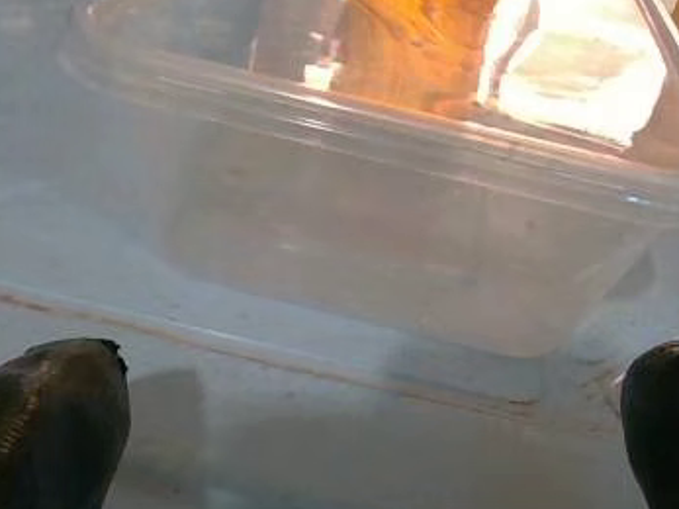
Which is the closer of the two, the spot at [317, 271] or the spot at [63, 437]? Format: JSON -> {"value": "spot at [63, 437]"}
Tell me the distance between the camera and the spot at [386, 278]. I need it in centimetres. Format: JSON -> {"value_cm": 16.0}
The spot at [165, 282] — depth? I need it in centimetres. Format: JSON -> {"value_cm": 15.8}
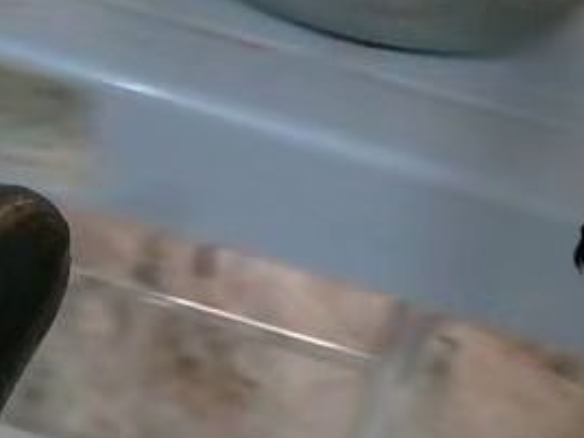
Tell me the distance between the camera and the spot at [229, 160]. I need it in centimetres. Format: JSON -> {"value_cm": 19.4}
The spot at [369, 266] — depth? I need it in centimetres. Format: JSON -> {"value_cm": 20.0}
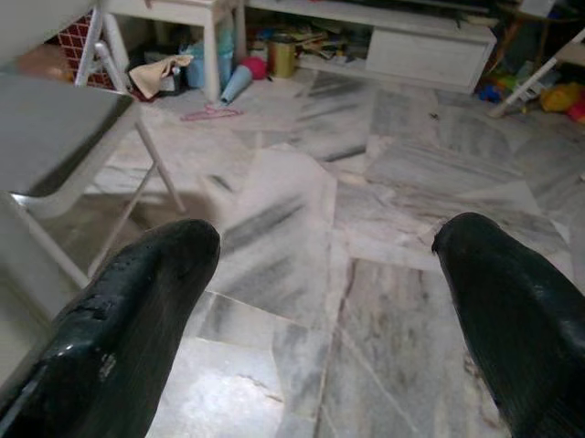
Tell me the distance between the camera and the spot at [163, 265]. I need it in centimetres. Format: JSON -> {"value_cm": 7.3}
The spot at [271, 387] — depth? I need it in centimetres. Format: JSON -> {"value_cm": 79.4}
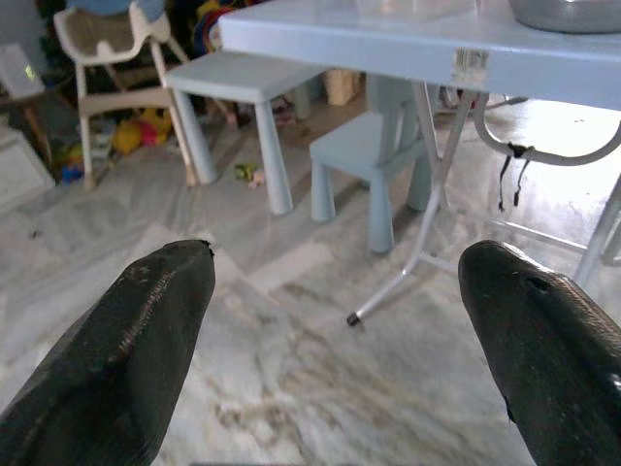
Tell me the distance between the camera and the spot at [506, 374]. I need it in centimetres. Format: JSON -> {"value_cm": 8.0}
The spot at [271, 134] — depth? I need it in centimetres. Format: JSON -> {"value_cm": 126.5}
